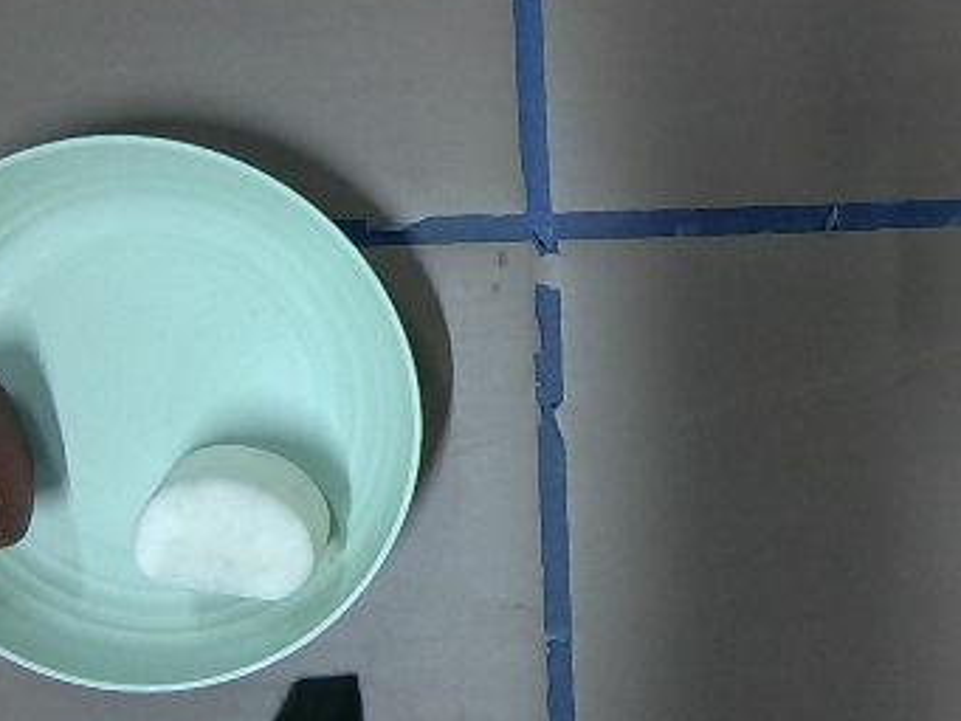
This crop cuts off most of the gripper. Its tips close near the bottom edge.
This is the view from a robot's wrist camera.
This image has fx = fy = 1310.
Figure out whether the pale green plate at [159, 302] lies left or right of the hand.
[A] left [B] right
=> A
In the direction the fingers point, how far is the pale green plate at [159, 302] ahead of the jaws?
[A] 459 millimeters [B] 313 millimeters
=> B
